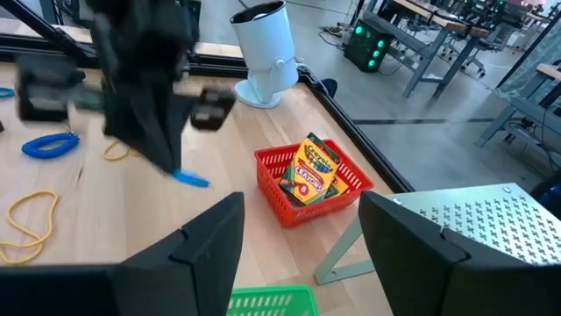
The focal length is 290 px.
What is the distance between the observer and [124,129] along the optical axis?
238mm

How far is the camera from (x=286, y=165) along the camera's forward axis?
1.489ft

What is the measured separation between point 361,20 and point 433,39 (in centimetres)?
84.2

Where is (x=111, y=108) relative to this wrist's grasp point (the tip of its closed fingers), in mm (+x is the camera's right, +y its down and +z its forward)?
(-149, -58, 124)

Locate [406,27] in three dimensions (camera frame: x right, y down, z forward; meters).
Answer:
(1.515, -1.534, 3.377)

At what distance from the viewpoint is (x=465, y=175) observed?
7.458ft

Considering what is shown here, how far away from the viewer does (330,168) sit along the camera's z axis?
1.452 feet

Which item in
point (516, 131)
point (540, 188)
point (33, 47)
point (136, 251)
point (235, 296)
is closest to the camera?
point (235, 296)

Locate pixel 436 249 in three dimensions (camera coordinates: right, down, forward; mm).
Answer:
(35, 21, 64)

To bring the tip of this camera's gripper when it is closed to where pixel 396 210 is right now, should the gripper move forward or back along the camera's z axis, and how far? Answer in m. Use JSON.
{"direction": "back", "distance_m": 0.023}

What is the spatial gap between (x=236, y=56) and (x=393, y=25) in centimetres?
321.1

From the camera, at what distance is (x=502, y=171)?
2.492m

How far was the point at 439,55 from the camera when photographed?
3.921 metres

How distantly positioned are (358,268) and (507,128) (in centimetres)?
326.6

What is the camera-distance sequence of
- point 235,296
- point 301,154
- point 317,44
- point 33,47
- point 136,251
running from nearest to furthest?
point 235,296, point 136,251, point 301,154, point 33,47, point 317,44

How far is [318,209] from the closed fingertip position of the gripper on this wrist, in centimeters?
29.3

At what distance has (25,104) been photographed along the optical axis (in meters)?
0.208

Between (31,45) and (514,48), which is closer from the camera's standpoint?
(31,45)

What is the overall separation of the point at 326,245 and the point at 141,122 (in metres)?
0.282

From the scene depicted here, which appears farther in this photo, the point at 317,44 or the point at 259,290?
the point at 317,44

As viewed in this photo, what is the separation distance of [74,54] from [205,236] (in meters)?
0.629

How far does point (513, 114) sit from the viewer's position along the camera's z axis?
2667 mm

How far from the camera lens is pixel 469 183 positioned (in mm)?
2200

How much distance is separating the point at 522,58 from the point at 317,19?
2.937 metres

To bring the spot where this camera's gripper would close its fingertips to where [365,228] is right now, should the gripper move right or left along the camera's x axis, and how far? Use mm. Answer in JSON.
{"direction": "right", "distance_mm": 20}

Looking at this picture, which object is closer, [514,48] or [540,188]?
[540,188]

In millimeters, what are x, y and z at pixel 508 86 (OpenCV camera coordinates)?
(3119, -949, 3836)
